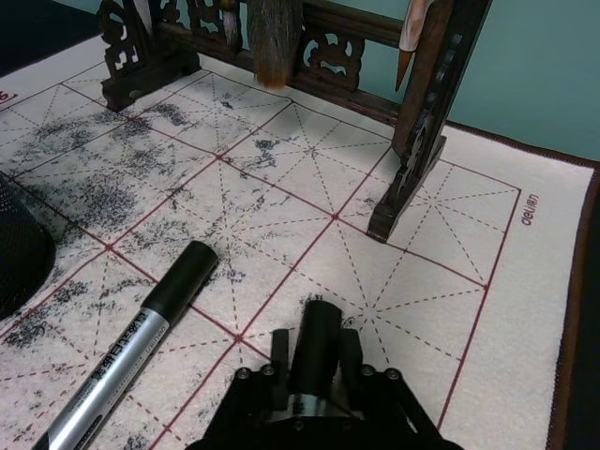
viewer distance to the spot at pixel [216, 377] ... 17.0 centimetres.
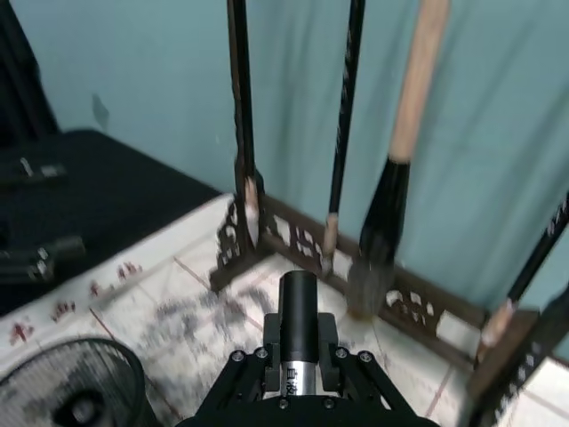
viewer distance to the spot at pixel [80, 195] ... 44.0 centimetres.
